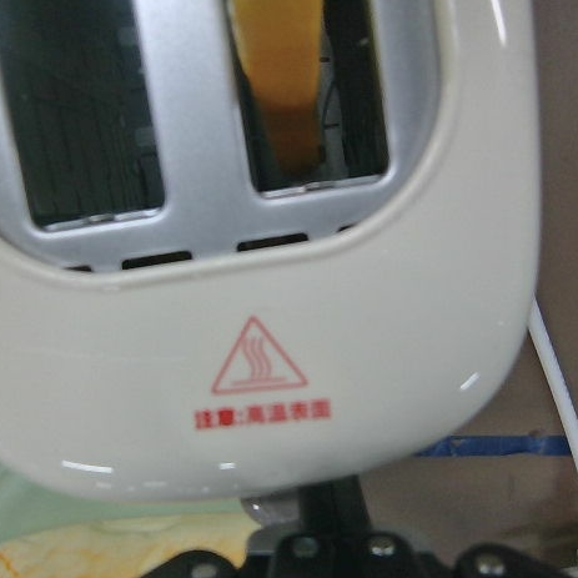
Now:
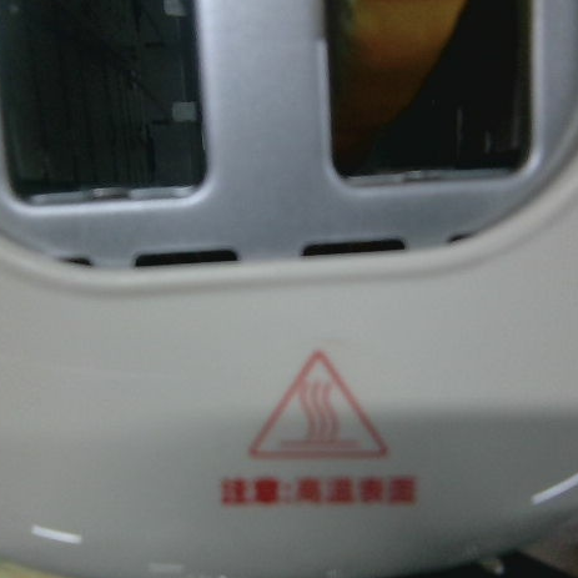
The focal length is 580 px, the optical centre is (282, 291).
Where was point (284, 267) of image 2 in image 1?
[224, 260]
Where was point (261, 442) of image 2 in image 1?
[219, 383]
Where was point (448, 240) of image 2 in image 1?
[338, 230]
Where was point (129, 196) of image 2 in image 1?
[114, 219]
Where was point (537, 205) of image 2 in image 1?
[393, 202]
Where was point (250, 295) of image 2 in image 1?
[202, 280]
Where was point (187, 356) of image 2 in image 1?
[162, 326]
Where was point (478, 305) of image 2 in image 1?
[360, 274]
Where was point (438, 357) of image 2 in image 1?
[336, 313]
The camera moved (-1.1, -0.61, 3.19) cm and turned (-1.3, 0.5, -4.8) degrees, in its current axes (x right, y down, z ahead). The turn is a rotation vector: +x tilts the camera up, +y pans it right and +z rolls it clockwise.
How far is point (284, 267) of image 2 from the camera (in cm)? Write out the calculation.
Match in image 1: (224, 260)
Lens distortion: small
Corrected for the turn = (224, 260) rotated by (1.3, -0.5, 4.8) degrees = (222, 242)
Parallax in x = 222 - 284 = -62 px
Pixels from centre = 222 - 282 = -60 px
Depth = (focal length * move right - pixels from centre * move ahead) / parallax = (580 * (-1.1) - (-60) * 3.19) / (-62) = (-638 - (-191.4)) / (-62) = -446.6 / (-62) = 7.2 cm
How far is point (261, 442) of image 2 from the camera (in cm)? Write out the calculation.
Match in image 1: (219, 383)
Lens distortion: small
Corrected for the turn = (219, 383) rotated by (1.3, -0.5, 4.8) degrees = (207, 364)
Parallax in y = 364 - 442 = -78 px
Pixels from centre = 364 - 291 = 73 px
Depth = (focal length * move down - pixels from centre * move ahead) / parallax = (580 * (-0.61) - 73 * 3.19) / (-78) = (-353.8 - 232.87) / (-78) = -586.67 / (-78) = 7.5 cm
